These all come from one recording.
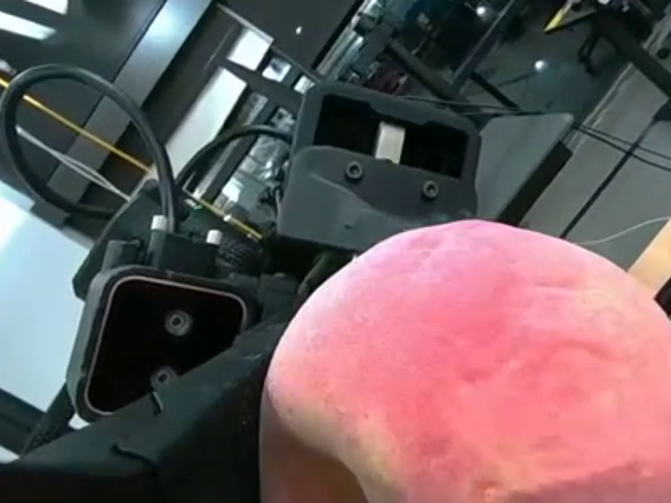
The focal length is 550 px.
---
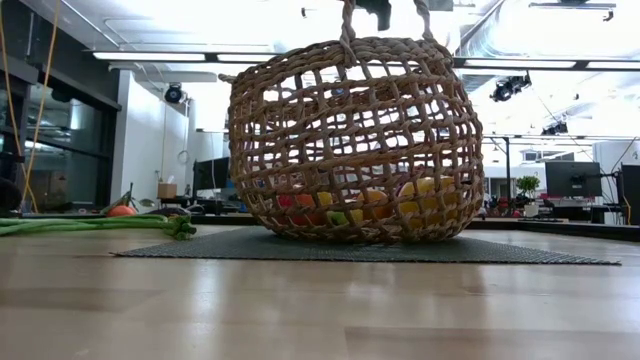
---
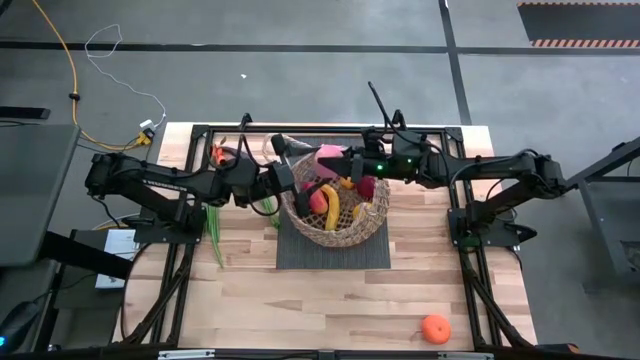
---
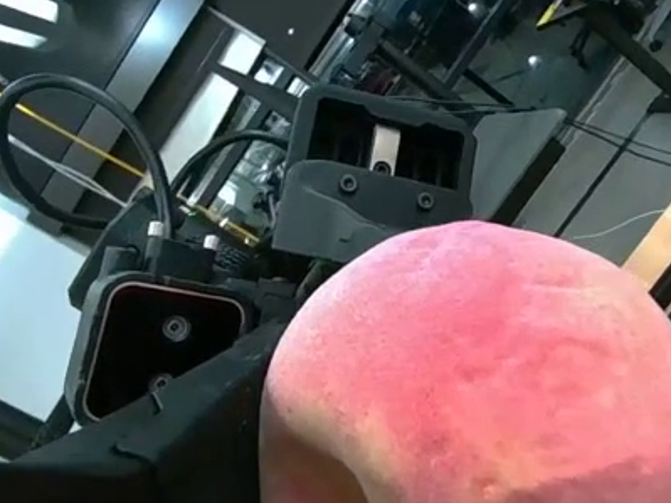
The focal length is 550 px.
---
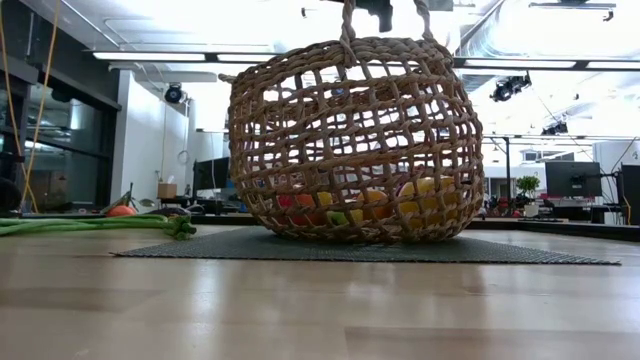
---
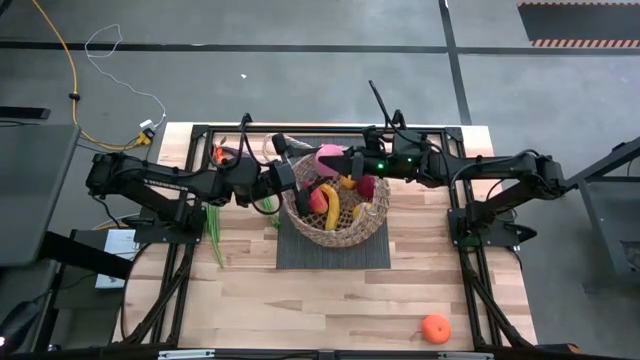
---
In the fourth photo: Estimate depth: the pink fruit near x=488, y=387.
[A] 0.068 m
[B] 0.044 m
A
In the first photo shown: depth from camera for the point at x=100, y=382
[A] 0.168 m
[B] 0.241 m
A
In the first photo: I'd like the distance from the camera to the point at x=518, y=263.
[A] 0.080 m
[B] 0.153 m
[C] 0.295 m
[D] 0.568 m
A
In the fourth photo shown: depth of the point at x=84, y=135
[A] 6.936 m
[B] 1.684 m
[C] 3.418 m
C
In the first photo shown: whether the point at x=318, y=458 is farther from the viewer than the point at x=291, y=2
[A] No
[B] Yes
A
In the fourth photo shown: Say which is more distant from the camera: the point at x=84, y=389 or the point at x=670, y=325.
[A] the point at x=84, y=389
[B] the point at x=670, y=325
A
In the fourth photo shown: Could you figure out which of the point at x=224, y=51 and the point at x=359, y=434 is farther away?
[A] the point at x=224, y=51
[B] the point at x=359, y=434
A
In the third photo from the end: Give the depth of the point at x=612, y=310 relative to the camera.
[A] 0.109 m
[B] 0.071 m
B
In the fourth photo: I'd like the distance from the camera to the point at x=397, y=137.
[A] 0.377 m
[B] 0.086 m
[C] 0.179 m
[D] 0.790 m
C
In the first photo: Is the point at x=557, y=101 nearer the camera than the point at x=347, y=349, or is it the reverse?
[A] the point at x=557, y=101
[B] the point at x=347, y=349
B
